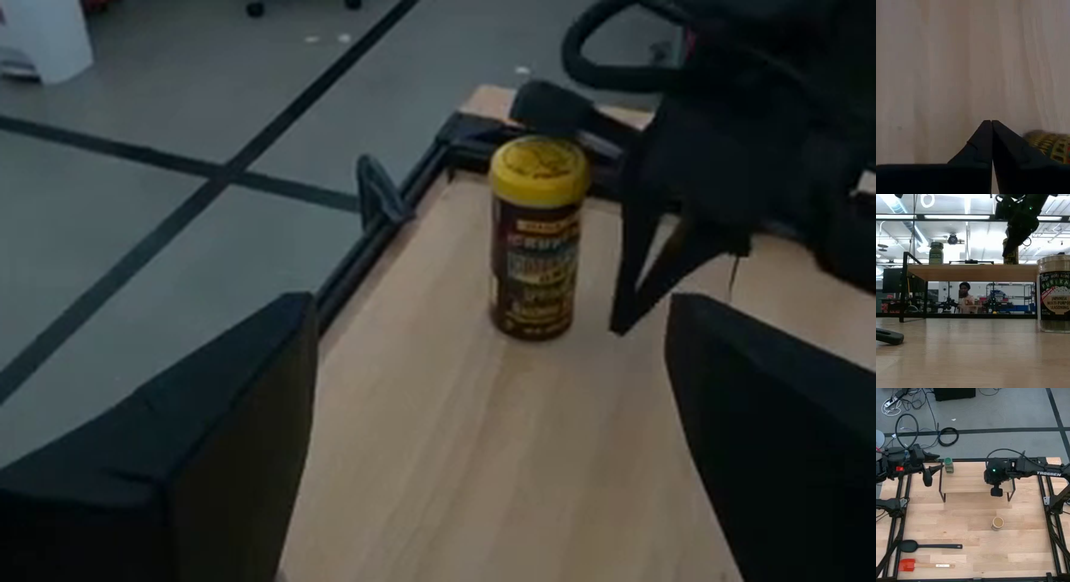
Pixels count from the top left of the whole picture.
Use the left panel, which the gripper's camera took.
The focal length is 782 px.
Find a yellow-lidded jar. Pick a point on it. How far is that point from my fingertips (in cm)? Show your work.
Where the fingertips would meet: at (499, 333), depth ≈ 11.0 cm
Yellow-lidded jar: at (539, 238), depth ≈ 40.0 cm
Forward = object depth - fingertip depth = 40.0 - 11.0 = 29.0 cm
Right of the fingertips ≈ 4.8 cm
Down from the fingertips ≈ 0.3 cm
Distance = √(forward² + right² + down²) = √(29.0² + 4.8² + 0.3²) = 29.4 cm
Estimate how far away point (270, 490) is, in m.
0.085
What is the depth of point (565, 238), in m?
0.403
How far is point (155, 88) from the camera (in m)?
2.680
